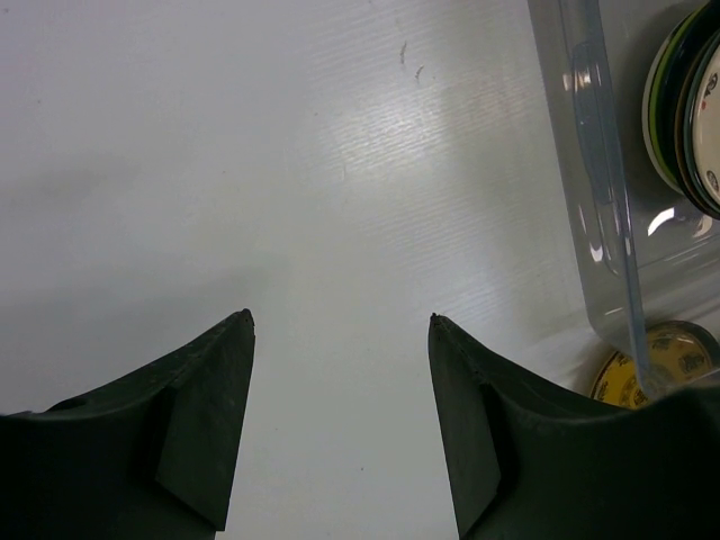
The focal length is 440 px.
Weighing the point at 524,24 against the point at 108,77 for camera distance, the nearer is the point at 108,77.
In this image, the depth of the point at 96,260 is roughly 28.1 cm.
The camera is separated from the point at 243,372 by 13.4 cm.
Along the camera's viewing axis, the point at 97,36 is 25.5 cm out.
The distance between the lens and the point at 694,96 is 29.8 cm.
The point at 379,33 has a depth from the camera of 29.1 cm.
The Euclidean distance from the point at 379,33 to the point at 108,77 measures 17.1 cm.
